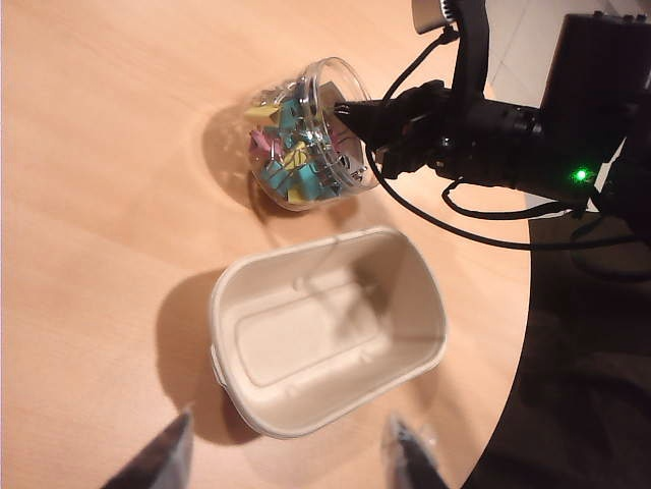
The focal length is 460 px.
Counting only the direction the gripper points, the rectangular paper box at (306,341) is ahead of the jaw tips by 20.4 cm.
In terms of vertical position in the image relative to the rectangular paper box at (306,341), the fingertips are further down.
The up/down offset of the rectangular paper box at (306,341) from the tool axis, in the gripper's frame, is 15.2 cm down.
